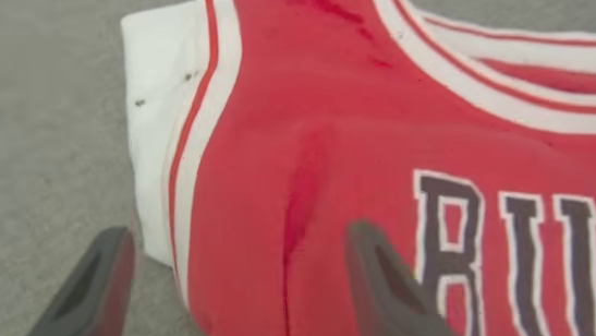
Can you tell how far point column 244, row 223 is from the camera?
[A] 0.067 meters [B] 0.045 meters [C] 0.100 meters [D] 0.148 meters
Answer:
[D]
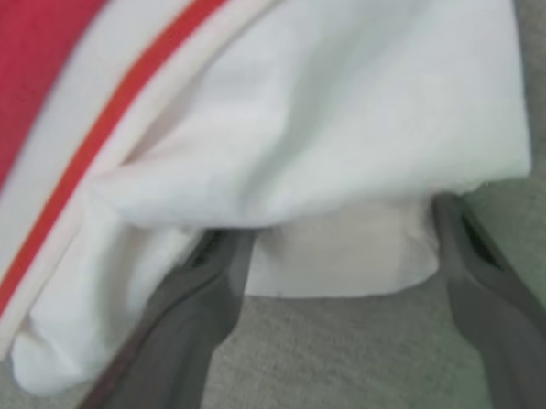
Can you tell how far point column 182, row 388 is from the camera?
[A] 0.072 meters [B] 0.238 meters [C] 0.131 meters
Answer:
[A]
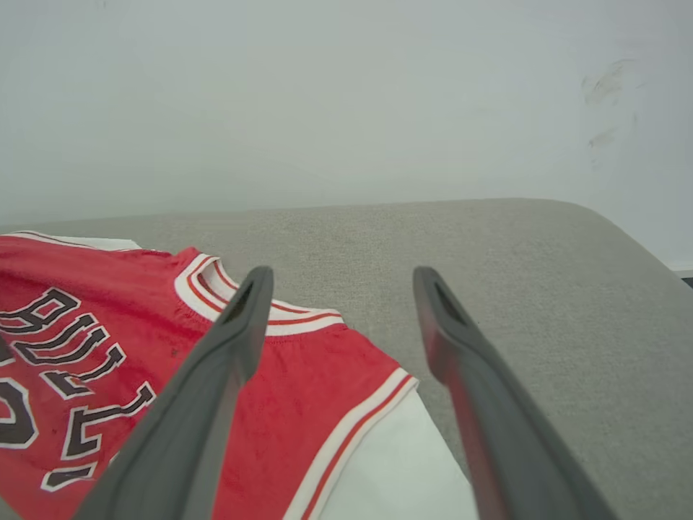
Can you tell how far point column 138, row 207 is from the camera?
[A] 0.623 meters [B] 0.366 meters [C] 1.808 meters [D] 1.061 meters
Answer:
[A]
